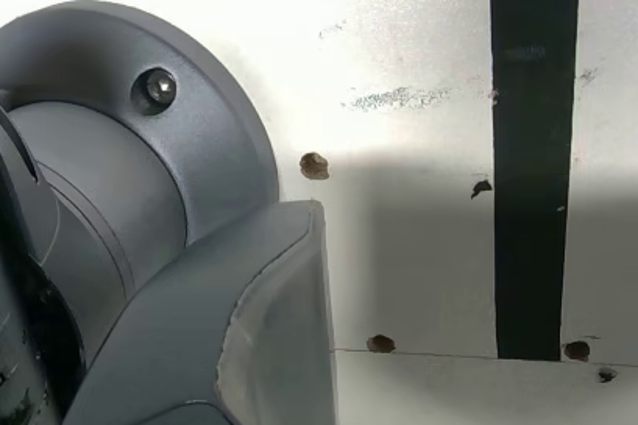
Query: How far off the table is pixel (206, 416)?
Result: roughly 0.118 m
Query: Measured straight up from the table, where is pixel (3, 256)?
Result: roughly 0.090 m
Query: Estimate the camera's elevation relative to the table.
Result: roughly 0.163 m
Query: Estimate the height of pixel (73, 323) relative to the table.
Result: roughly 0.081 m
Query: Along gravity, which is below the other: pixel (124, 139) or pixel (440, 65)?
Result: pixel (440, 65)
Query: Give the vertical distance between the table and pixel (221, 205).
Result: roughly 0.017 m
